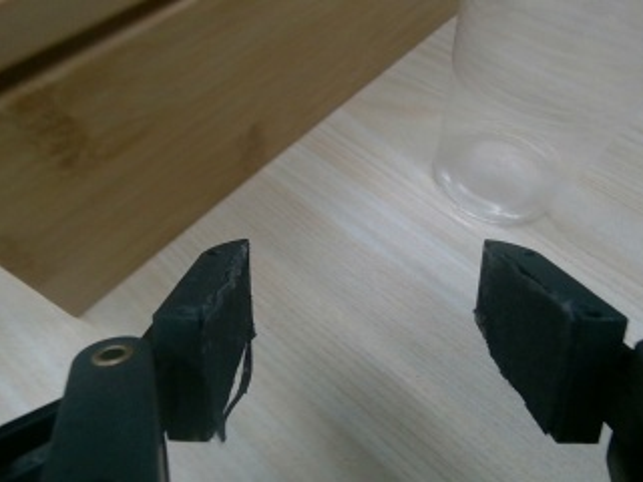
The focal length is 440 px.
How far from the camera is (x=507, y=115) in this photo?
0.391ft

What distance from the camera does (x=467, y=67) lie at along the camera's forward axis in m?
0.12

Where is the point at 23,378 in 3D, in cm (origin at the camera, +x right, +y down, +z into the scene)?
(-9.2, 4.3, 13.5)

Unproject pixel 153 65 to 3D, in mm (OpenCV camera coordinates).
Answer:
(-43, -45, 112)

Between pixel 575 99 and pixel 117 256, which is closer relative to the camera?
pixel 575 99

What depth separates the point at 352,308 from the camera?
144 mm

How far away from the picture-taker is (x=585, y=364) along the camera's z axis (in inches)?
2.65

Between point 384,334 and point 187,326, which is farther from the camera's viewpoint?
point 384,334

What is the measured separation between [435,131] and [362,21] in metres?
0.05

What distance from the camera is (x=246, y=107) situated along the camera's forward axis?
0.15 metres

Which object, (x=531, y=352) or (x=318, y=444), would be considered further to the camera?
(x=318, y=444)

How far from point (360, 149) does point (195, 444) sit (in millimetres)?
123

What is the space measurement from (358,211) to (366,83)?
7.1 centimetres

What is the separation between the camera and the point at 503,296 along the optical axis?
0.09m

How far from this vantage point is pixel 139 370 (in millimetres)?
61

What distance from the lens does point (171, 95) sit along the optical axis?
0.12 metres

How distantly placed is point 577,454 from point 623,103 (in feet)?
0.31

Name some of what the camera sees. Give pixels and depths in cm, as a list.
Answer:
- box (103, 129): 11.2 cm
- cup (515, 121): 11.9 cm
